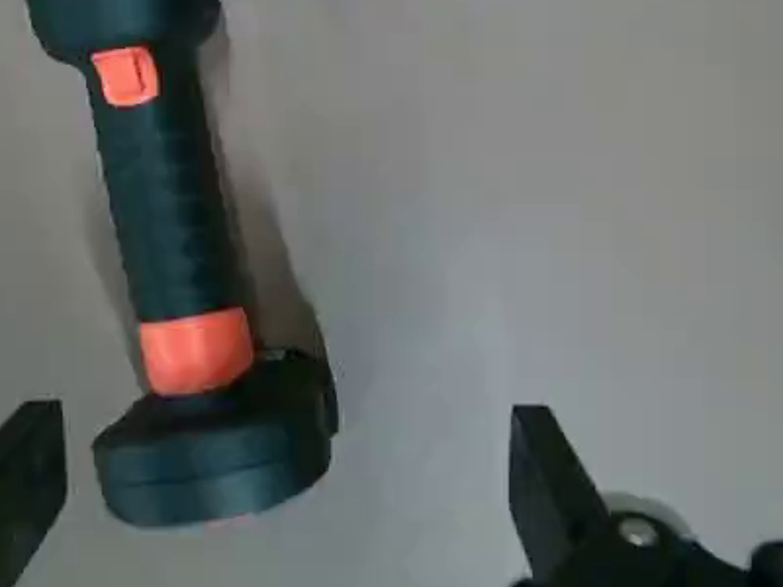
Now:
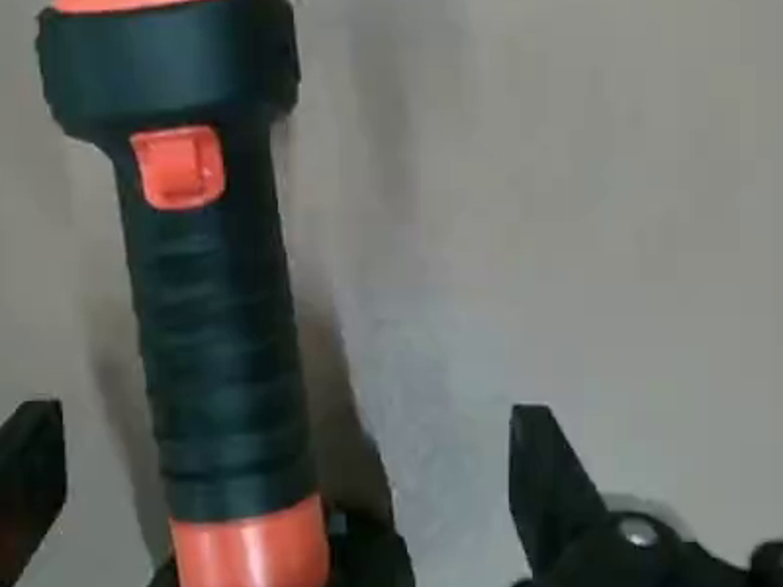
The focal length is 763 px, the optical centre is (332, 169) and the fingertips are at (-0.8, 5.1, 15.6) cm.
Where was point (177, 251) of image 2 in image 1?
[128, 135]
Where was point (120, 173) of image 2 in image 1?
[88, 80]
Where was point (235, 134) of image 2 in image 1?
[164, 52]
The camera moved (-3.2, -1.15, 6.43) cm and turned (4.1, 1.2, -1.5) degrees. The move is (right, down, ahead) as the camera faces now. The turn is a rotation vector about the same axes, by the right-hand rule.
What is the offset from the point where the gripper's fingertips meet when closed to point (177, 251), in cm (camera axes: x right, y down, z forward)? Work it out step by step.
Same point in image 1: (128, 135)
Lens distortion: small
Without the rotation = (128, 135) rotated by (-4.1, -1.2, 1.5) degrees = (111, 184)
Disparity in y = 184 − 251 = -67 px
Pixels from centre = 184 − 169 = 15 px
Depth = (focal length × move down − pixels from centre × move ahead) ÷ disparity = (763 × (-1.15) − 15 × 6.43) ÷ (-67) = (-877.45 − 96.45) ÷ (-67) = -973.9 ÷ (-67) = 14.5 cm
Right of the camera = (x − centre x) × depth ÷ focal length = (177 − 332) × 14.5 ÷ 763 = -2.9 cm
Down from the camera = (y − centre y) × depth ÷ focal length = (251 − 169) × 14.5 ÷ 763 = 1.6 cm
From the fingertips = (right, down, depth) − fingertips = (-2.9, 1.6, 14.5) − (-0.8, 5.1, 15.6) = (-2.1, -3.5, -1.1) cm
Between the fingers? no
